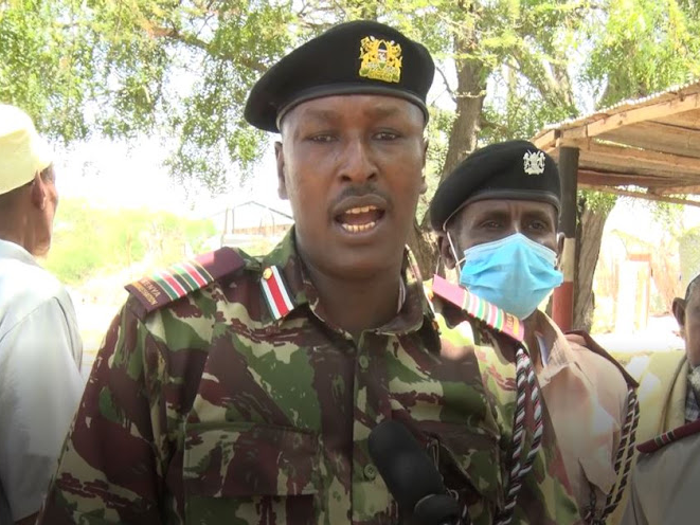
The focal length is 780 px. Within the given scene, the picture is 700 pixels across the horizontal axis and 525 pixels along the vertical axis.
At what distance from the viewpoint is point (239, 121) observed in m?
9.43

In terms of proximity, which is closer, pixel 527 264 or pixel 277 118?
pixel 277 118

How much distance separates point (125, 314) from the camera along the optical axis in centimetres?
157

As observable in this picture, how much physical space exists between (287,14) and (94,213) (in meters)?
37.4

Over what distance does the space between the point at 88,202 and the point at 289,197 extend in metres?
43.7

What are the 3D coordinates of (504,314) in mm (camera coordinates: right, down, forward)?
(394, 134, 1983)

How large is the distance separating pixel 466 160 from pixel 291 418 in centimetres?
167

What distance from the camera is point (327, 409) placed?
161cm

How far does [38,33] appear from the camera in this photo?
24.9 ft

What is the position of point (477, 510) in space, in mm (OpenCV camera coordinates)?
(272, 533, 1669)

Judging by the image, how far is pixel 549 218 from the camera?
285 centimetres

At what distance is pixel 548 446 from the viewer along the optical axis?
178cm

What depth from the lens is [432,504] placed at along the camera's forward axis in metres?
1.11

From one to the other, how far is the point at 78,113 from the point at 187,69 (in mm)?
1371

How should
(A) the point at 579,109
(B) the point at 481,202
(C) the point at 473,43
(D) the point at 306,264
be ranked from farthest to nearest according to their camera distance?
1. (A) the point at 579,109
2. (C) the point at 473,43
3. (B) the point at 481,202
4. (D) the point at 306,264

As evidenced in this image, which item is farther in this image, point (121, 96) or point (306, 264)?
point (121, 96)

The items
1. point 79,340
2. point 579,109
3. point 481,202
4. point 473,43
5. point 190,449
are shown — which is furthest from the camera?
point 579,109

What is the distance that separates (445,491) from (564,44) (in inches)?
326

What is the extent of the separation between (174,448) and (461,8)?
27.2ft

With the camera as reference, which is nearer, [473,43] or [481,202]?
[481,202]

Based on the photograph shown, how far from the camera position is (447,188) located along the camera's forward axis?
2.94 m

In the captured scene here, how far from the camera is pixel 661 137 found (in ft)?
21.1

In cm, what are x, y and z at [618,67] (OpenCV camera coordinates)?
(299, -217, 866)
